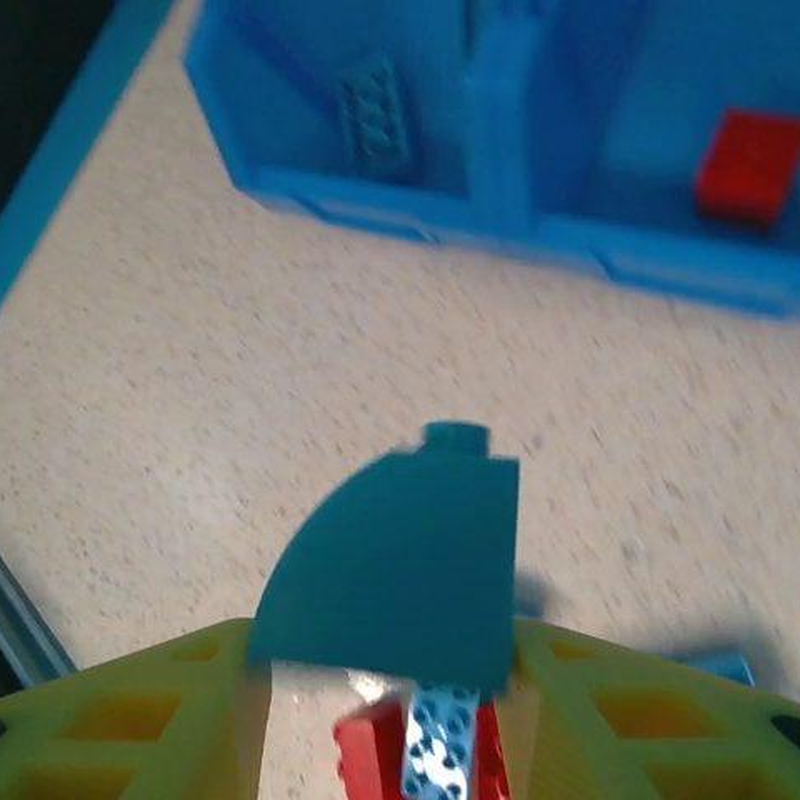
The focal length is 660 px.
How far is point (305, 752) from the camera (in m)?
0.344
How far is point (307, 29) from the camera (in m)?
0.336
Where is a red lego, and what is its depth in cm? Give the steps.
Location: (747, 174)
Endpoints: (710, 151), (794, 181)
Span in the image = √((794 - 710)² + (181 - 151)²) = 89 px
True span ≈ 3.2 cm
Depth = focal length · true span / span in the image = 660 · 3.2 / 89 = 23.7 cm
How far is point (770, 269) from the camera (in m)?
0.228
